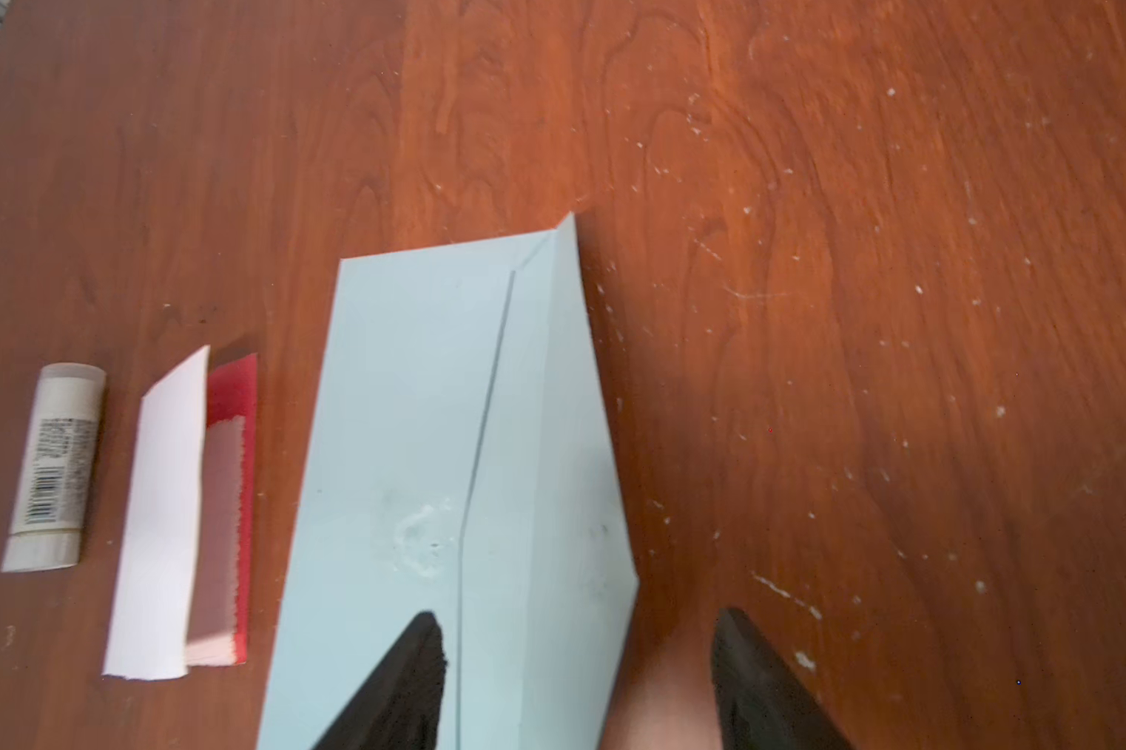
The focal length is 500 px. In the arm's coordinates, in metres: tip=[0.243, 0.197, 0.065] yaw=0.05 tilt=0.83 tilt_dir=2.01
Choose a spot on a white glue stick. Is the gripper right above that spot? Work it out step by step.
White glue stick: at (52, 496)
Spot straight below the gripper: (652, 589)
Error right in the picture ~ -0.298 m
Error up in the picture ~ 0.028 m
Picture right, in the arm's axes = (cos(yaw), sin(yaw)) = (cos(0.05), sin(0.05)) = (0.999, 0.050)
Picture up, in the arm's axes = (-sin(yaw), cos(yaw)) = (-0.050, 0.999)
Move = error right * picture right + error up * picture up = -0.298 * (0.999, 0.050) + 0.028 * (-0.050, 0.999) = (-0.299, 0.013) m
Goal = tip + move = (0.243, 0.197) + (-0.299, 0.013) = (-0.056, 0.210) m
Length of the move = sqrt((-0.299)**2 + 0.013**2) = 0.299 m
Lined up (within 0.02 m)? 0.299 >= 0.02, so no
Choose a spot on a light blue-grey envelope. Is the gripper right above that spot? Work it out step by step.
Light blue-grey envelope: at (461, 496)
Spot straight below the gripper: (652, 589)
Error right in the picture ~ -0.069 m
Error up in the picture ~ 0.026 m
Picture right, in the arm's axes = (cos(yaw), sin(yaw)) = (cos(0.05), sin(0.05)) = (0.999, 0.050)
Picture up, in the arm's axes = (-sin(yaw), cos(yaw)) = (-0.050, 0.999)
Move = error right * picture right + error up * picture up = -0.069 * (0.999, 0.050) + 0.026 * (-0.050, 0.999) = (-0.070, 0.023) m
Goal = tip + move = (0.243, 0.197) + (-0.070, 0.023) = (0.173, 0.220) m
Length of the move = sqrt((-0.070)**2 + 0.023**2) = 0.074 m
Lined up (within 0.02 m)? 0.074 >= 0.02, so no
